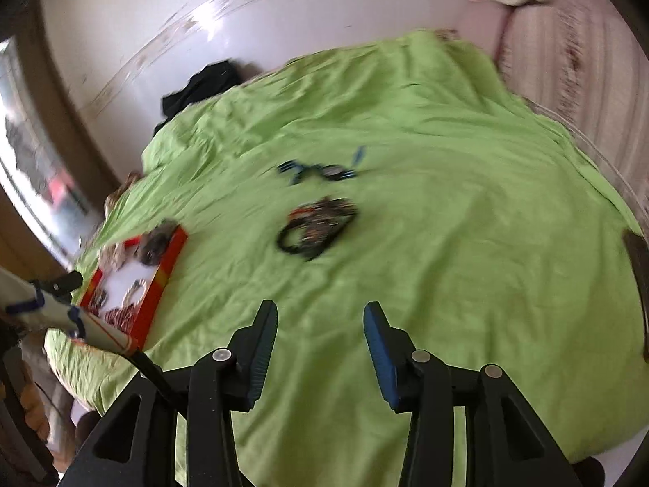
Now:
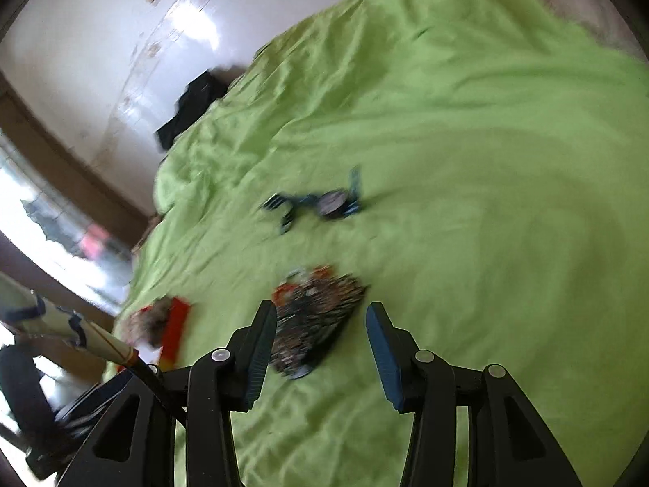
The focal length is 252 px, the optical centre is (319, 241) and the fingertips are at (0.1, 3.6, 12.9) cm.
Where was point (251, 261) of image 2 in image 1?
[263, 200]
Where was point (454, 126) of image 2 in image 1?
[417, 143]
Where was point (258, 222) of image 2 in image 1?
[269, 178]
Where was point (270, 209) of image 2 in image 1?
[281, 170]
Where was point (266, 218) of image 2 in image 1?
[277, 176]
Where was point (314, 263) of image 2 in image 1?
[320, 199]
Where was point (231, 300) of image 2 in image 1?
[244, 223]
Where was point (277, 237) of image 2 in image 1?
[288, 186]
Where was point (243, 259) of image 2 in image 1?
[255, 199]
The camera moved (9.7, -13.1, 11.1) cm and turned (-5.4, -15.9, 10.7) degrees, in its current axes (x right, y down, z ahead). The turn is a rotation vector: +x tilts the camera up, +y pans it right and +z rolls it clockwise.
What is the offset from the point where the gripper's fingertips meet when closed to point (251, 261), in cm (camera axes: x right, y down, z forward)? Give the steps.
Match in image 1: (263, 200)
Lens distortion: small
With the camera's turn undone = (263, 200) rotated by (5.4, 15.9, -10.7) degrees = (324, 181)
Parallax in y = 181 - 261 = -80 px
Pixels from centre = 181 - 241 = -60 px
Depth = (focal length × move down - pixels from centre × move ahead) / parallax = (252 × (-13.1) - (-60) × 11.1) / (-80) = (-3301.2 - (-666)) / (-80) = -2635.2 / (-80) = 32.9 cm
Right of the camera ≈ -9.2 cm
Down from the camera ≈ 2.8 cm
Offset = (right, down, depth) - fingertips = (-9.2, 2.8, 32.9) - (0.1, 3.6, 12.9) = (-9.3, -0.8, 20.0) cm
If I closed now, would that point be between the fingertips? no
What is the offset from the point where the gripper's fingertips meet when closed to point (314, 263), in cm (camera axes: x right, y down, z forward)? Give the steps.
Match in image 1: (320, 199)
Lens distortion: small
With the camera's turn undone = (320, 199) rotated by (5.4, 15.9, -10.7) degrees = (381, 166)
Parallax in y = 166 - 263 = -97 px
Pixels from centre = 166 - 241 = -75 px
Depth = (focal length × move down - pixels from centre × move ahead) / parallax = (252 × (-13.1) - (-75) × 11.1) / (-97) = (-3301.2 - (-832.5)) / (-97) = -2468.7 / (-97) = 25.5 cm
Right of the camera = (x - centre x) × depth / focal length = (314 - 319) × 25.5 / 252 = -0.5 cm
Down from the camera = (y - centre y) × depth / focal length = (263 - 241) × 25.5 / 252 = 2.2 cm
Offset = (right, down, depth) - fingertips = (-0.5, 2.2, 25.5) - (0.1, 3.6, 12.9) = (-0.6, -1.4, 12.6) cm
If I closed now, would that point be between the fingertips? no
